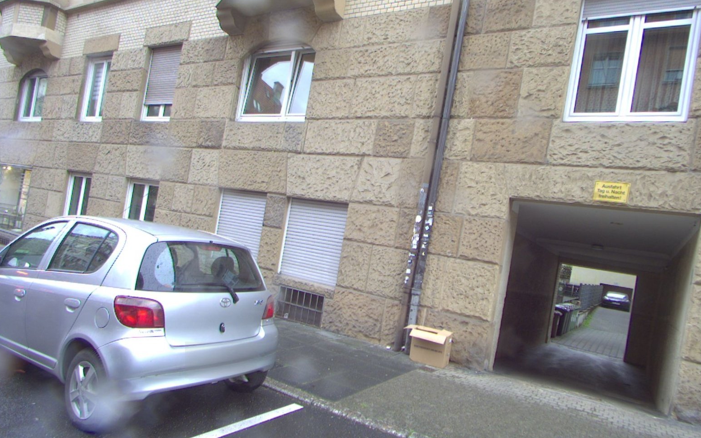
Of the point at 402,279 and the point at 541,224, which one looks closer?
the point at 402,279

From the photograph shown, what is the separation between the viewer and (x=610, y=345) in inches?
607

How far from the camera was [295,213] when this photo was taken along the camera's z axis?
8.37 metres

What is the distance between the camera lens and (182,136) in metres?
10.3

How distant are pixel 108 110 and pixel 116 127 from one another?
0.67 meters

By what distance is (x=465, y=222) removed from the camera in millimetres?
6428

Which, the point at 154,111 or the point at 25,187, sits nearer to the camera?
the point at 154,111

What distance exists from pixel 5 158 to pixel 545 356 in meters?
17.6

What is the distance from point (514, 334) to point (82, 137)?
12336mm

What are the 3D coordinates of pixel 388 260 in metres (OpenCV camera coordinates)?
(0.60, 0.63, 7.00)

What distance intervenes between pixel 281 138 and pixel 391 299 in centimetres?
371

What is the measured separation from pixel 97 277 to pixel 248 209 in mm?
5102

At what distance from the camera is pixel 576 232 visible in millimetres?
8465

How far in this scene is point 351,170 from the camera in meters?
7.64

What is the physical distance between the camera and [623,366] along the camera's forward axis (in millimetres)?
11854

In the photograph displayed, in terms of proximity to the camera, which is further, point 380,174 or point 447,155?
point 380,174

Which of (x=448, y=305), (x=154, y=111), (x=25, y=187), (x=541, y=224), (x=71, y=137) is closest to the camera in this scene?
(x=448, y=305)

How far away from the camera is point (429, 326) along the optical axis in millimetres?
6481

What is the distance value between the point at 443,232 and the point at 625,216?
2.50 metres

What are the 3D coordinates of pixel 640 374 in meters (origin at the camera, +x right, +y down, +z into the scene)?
(7.40, 3.80, 10.79)

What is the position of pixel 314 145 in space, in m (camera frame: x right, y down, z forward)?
(-0.64, -1.26, 8.19)

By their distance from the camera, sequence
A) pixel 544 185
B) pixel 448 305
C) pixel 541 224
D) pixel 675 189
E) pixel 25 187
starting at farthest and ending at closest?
pixel 25 187 → pixel 541 224 → pixel 448 305 → pixel 544 185 → pixel 675 189

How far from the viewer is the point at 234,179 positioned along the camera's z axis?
9216 mm
